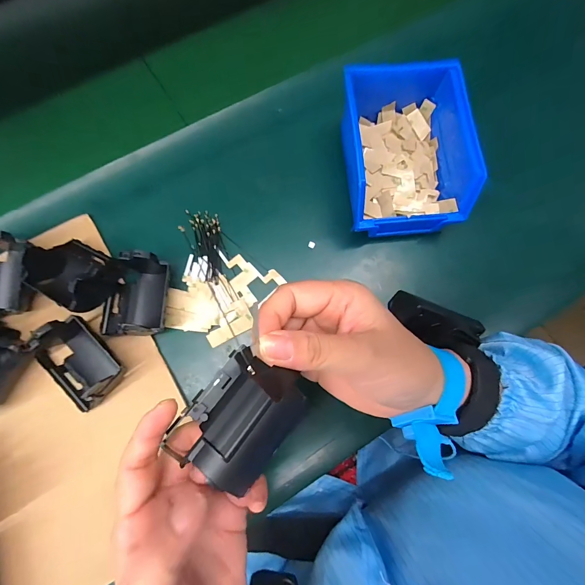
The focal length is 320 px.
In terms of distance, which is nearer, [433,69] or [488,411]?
[488,411]

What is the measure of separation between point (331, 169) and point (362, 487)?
32.3cm

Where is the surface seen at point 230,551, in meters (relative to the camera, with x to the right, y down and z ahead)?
(-0.036, 0.149, 0.184)

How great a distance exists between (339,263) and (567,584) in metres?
0.256

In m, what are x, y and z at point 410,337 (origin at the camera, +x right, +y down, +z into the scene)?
(0.067, 0.026, 0.182)

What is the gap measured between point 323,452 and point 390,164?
28.2 centimetres

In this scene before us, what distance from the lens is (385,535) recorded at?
21.1 centimetres

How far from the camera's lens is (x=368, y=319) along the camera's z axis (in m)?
0.173

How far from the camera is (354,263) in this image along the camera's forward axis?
0.326 meters

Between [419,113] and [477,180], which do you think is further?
[419,113]

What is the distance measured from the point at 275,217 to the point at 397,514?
27.2cm

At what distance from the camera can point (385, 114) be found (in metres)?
0.330

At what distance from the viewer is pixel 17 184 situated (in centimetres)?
44.1

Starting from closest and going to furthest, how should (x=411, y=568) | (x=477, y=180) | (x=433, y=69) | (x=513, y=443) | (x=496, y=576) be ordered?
(x=496, y=576), (x=411, y=568), (x=513, y=443), (x=477, y=180), (x=433, y=69)

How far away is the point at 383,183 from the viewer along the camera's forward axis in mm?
316

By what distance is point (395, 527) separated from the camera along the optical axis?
21.1 cm

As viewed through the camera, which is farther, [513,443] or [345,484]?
[345,484]

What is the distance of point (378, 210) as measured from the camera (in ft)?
1.042

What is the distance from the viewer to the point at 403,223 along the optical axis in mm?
297

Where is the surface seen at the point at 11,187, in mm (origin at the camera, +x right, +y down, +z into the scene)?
(-390, -146, 442)

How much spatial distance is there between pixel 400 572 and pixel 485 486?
0.246 ft

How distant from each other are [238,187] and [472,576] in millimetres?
345

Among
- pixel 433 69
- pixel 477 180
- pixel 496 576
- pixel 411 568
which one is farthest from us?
pixel 433 69
